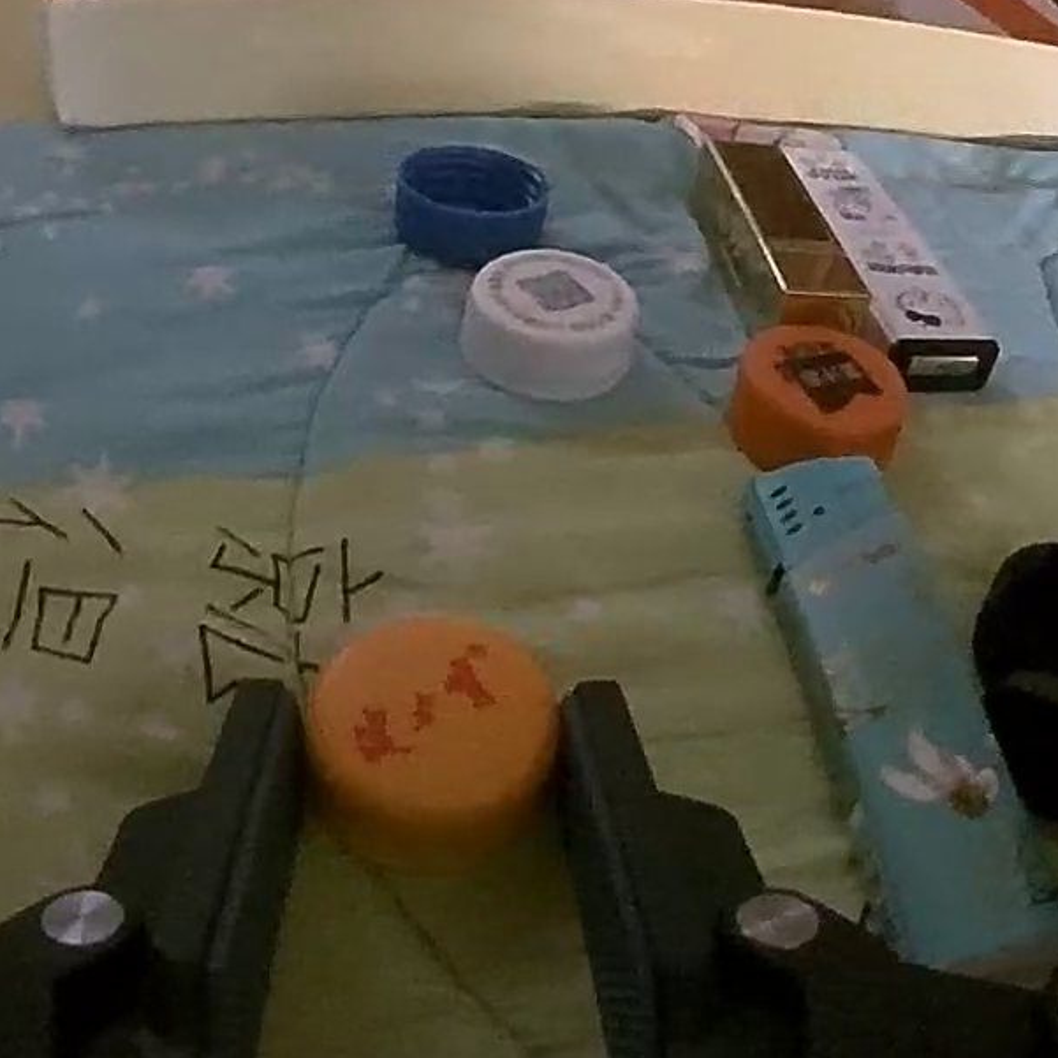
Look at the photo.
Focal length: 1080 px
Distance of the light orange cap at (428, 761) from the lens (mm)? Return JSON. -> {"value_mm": 112}
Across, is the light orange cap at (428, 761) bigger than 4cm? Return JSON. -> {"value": false}
